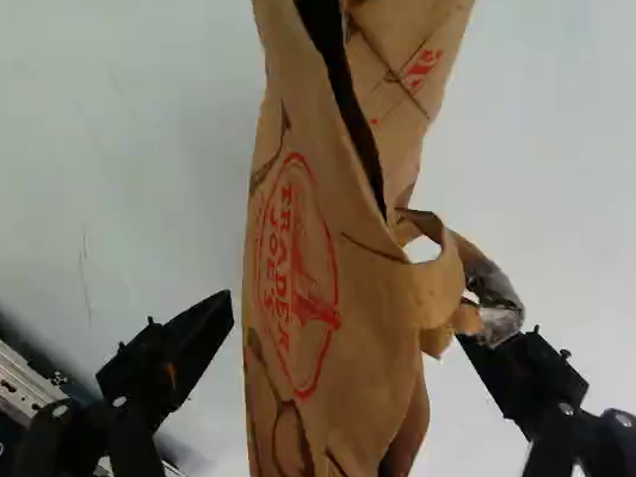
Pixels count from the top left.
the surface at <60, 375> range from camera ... 46.4 cm
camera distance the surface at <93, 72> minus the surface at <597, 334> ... -8.7 cm
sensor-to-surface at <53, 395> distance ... 42.0 cm
